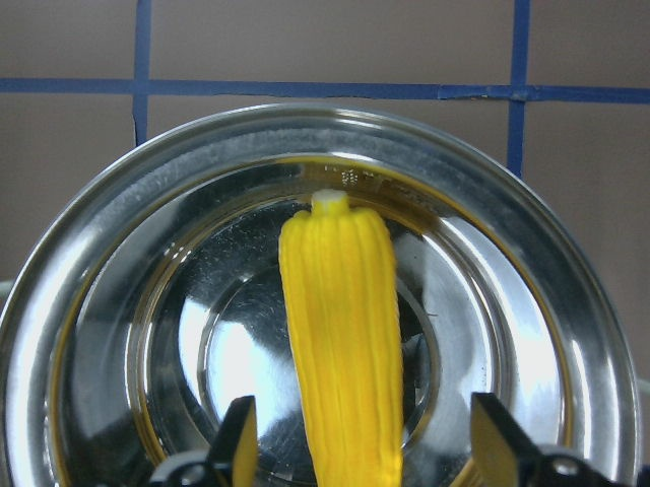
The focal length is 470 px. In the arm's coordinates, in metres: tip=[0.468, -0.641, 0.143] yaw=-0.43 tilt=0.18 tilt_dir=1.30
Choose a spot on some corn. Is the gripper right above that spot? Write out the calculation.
Corn: pixel (337, 259)
Going straight down, the gripper lands at: (358, 381)
Gap right in the picture ~ -0.008 m
Gap up in the picture ~ 0.055 m
Picture right, in the arm's axes = (cos(yaw), sin(yaw)) = (cos(-0.43), sin(-0.43)) = (0.909, -0.417)
Picture up, in the arm's axes = (-sin(yaw), cos(yaw)) = (0.417, 0.909)
Move = gap right * picture right + gap up * picture up = -0.008 * (0.909, -0.417) + 0.055 * (0.417, 0.909) = (0.016, 0.053) m
Target = tip + move = (0.468, -0.641) + (0.016, 0.053) = (0.484, -0.588) m
Distance to move = sqrt(0.016**2 + 0.053**2) = 0.055 m
Lined up (within 0.02 m)? 0.055 >= 0.02, so no
